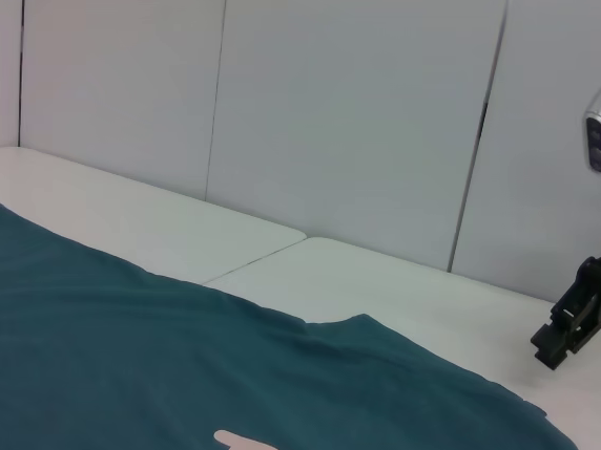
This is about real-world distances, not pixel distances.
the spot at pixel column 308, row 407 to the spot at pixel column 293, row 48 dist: 56.7cm
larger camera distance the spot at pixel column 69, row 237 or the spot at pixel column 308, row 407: the spot at pixel column 69, row 237
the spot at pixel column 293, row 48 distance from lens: 88.7cm
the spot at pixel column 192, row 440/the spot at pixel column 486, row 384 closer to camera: the spot at pixel column 192, row 440
